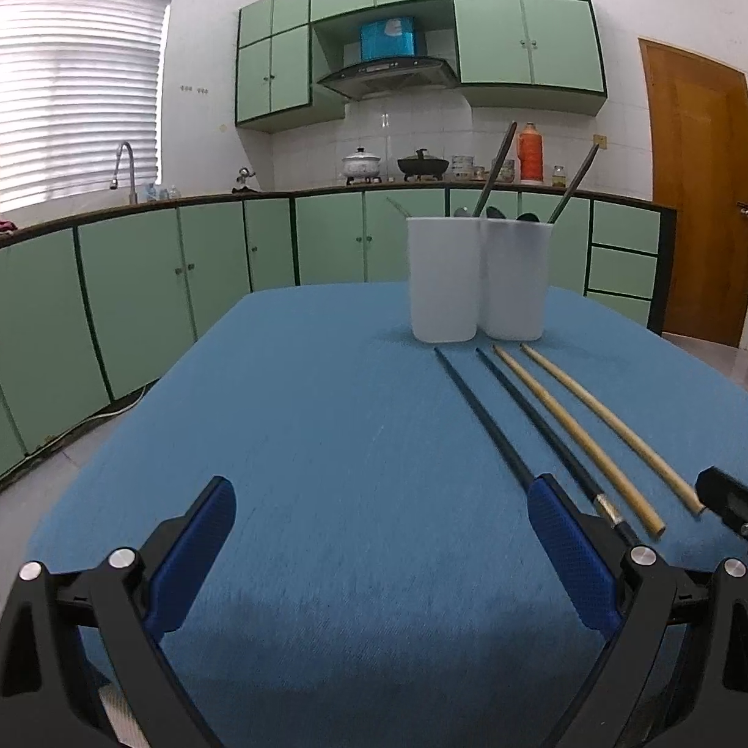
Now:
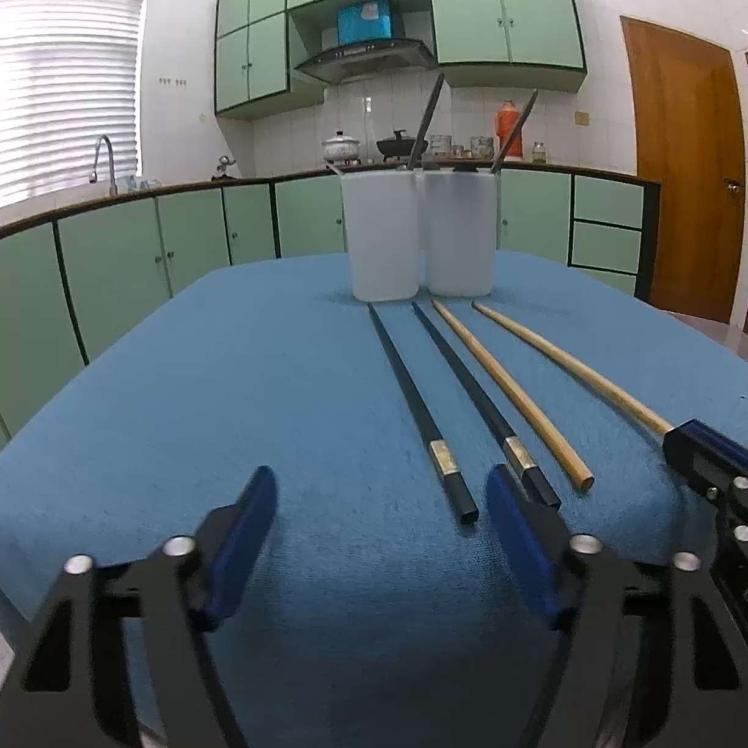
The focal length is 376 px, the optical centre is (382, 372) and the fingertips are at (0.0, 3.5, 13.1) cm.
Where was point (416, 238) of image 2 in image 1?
[477, 283]
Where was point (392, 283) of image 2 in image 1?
[453, 326]
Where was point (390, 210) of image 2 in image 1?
[455, 256]
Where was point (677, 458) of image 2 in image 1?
[711, 498]
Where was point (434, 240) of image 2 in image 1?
[493, 285]
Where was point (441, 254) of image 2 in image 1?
[499, 299]
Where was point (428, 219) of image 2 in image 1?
[488, 266]
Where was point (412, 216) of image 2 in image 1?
[475, 262]
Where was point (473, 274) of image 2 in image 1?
[526, 319]
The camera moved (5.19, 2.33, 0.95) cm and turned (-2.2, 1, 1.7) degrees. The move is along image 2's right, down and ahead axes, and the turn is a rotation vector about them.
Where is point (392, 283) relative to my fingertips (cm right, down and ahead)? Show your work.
In image 1: (453, 326)
Lens distortion: small
Corrected for the turn = (453, 326) rotated by (2.2, -1, -1.7) degrees = (445, 309)
Disparity in x = 445 - 392 = 53 px
Pixels from centre = 445 - 382 = 63 px
Depth = (focal length * move right - pixels from centre * move ahead) / disparity = (376 * 5.19 - 63 * 0.95) / 53 = (1951.44 - 59.85) / 53 = 1891.59 / 53 = 35.7 cm
Right of the camera ≈ 1.0 cm
Down from the camera ≈ -8.6 cm
Offset = (right, down, depth) - fingertips = (1.0, -8.6, 35.7) - (0.0, 3.5, 13.1) = (1.0, -12.1, 22.6) cm
Between the fingers? no
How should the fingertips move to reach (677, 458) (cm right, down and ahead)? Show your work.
In image 1: (711, 498)
Lens distortion: too large to triangulate
Depth ≈ 12.3 cm
Right of the camera ≈ 12.9 cm
Down from the camera ≈ 3.7 cm
Offset = (right, down, depth) - fingertips = (12.9, 3.7, 12.3) - (0.0, 3.5, 13.1) = (12.9, 0.2, -0.8) cm
Between the fingers? no
